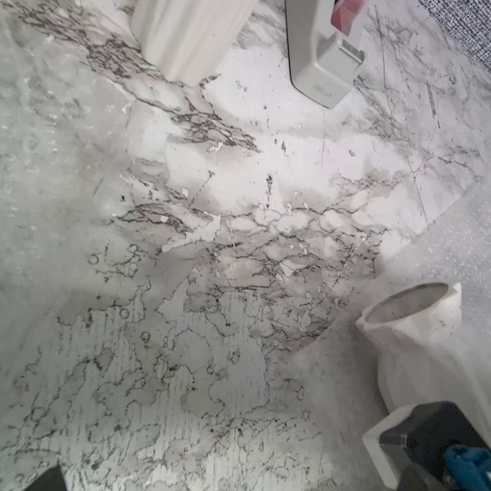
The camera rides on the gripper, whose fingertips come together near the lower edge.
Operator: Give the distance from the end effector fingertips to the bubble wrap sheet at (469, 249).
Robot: 16.7 in.
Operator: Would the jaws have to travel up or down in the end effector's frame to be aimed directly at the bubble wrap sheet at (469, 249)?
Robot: Down.
